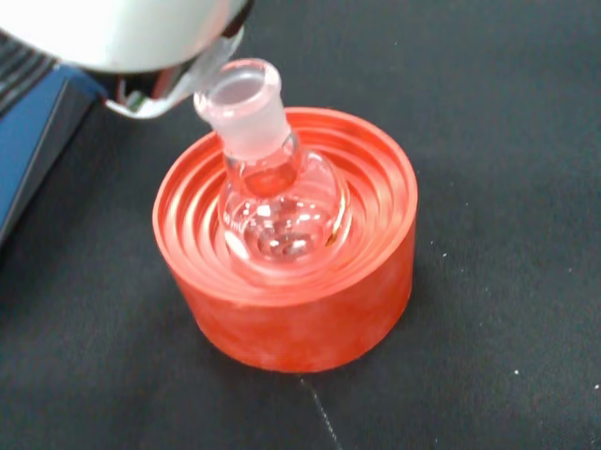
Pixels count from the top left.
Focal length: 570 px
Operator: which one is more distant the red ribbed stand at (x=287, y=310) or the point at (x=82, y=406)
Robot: The point at (x=82, y=406)
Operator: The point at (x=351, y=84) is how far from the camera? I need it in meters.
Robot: 0.316 meters
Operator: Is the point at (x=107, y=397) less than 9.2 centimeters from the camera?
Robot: No
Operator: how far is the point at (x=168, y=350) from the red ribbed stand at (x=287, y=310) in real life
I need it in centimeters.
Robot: 6.9 centimeters
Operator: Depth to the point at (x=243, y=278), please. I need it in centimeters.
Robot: 20.1 centimeters
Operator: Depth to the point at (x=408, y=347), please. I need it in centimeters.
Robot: 21.4 centimeters
